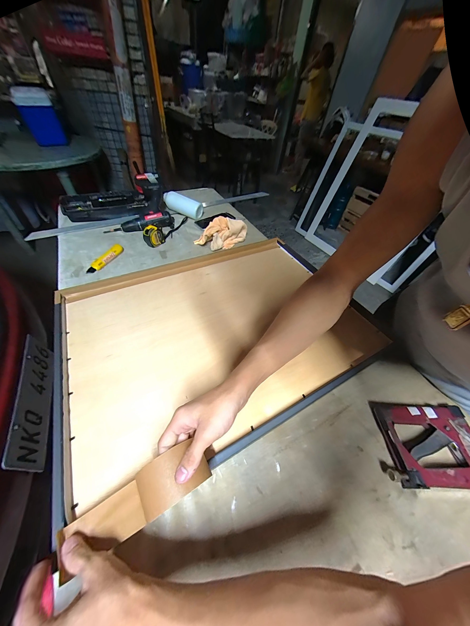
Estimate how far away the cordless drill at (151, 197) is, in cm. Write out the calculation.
Opposite edges: (144, 174), (143, 231)
Real size: about 22.0 cm
Size in the image = sqrt((144 - 143)^2 + (231 - 174)^2) = 57 px
Focal length: about 200 px
Distance = focal length * real size / size in the image = 200 * 22.0 / 57 = 77.2 cm
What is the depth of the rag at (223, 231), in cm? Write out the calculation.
Opposite edges: (194, 241), (244, 240)
Real size: about 18.2 cm
Size in the image = sqrt((244 - 194)^2 + (241 - 240)^2) = 50 px
Distance = focal length * real size / size in the image = 200 * 18.2 / 50 = 72.8 cm
